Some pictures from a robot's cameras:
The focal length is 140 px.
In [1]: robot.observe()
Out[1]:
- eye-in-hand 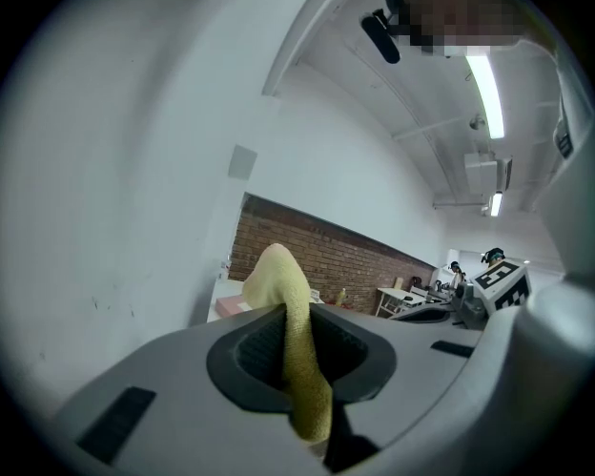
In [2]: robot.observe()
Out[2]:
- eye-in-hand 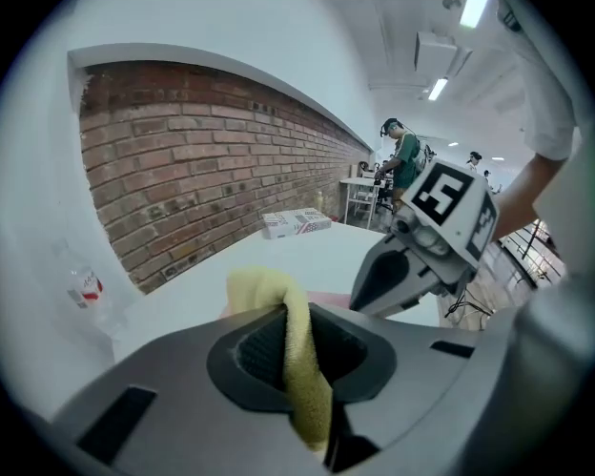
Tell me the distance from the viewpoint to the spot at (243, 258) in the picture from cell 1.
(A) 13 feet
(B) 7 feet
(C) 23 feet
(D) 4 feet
D
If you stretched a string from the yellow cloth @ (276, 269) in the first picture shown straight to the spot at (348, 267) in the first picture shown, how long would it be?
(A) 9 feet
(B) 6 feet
B
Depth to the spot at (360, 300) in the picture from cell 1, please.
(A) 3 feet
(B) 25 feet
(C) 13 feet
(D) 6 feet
D
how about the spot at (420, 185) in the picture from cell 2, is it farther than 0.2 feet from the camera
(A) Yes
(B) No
A
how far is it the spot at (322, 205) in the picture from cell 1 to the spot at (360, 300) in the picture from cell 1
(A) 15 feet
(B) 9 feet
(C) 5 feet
C
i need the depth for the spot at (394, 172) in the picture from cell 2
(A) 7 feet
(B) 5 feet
B
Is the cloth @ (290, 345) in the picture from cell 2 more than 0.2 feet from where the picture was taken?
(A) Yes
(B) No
A
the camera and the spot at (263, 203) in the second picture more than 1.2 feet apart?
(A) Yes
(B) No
A
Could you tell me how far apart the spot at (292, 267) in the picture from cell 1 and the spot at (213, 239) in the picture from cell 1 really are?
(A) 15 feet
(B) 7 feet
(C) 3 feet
C
